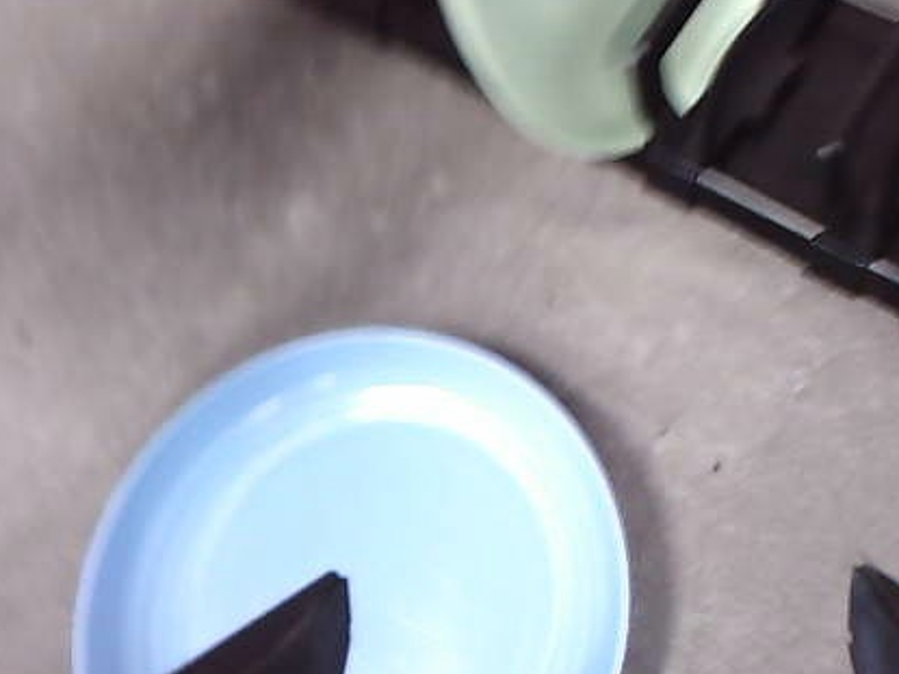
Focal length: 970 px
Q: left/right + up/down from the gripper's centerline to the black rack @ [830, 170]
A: 0.079 metres right, 0.015 metres up
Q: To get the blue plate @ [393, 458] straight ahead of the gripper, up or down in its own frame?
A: Down
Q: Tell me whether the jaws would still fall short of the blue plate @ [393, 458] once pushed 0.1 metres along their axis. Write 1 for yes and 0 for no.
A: 1
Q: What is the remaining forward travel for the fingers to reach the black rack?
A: Roughly 0.226 metres
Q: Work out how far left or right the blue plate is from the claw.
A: 0.078 metres left
